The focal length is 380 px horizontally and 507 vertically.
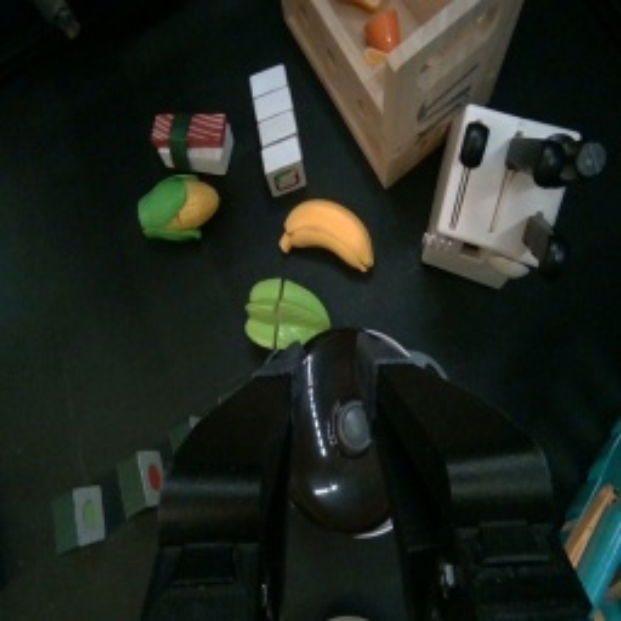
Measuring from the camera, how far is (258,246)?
0.38 meters

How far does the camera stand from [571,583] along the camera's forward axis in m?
0.07

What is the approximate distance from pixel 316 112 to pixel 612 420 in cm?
34.8

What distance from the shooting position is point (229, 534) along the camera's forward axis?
7.0 centimetres

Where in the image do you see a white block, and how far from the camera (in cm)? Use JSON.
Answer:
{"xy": [275, 127], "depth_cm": 37.4}

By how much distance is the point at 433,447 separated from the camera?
0.257ft

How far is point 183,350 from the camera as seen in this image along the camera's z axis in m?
0.37

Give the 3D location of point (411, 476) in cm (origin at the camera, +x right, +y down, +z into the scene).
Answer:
(3.0, 3.6, 11.1)

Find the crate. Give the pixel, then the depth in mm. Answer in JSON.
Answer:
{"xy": [401, 73], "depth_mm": 263}

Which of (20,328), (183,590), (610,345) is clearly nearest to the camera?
(183,590)

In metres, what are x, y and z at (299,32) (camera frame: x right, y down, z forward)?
(-0.011, -0.228, 0.412)

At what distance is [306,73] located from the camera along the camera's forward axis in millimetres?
422

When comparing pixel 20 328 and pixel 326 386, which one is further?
pixel 20 328

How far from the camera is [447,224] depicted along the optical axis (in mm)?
292

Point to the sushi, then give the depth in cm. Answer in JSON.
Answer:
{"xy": [190, 139], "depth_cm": 36.9}

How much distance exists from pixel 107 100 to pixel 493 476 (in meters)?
0.52

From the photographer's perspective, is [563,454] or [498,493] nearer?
[498,493]

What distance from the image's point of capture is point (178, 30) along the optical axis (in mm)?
462

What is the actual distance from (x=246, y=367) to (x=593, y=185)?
352 millimetres

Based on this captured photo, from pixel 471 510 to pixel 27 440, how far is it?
1.456 feet
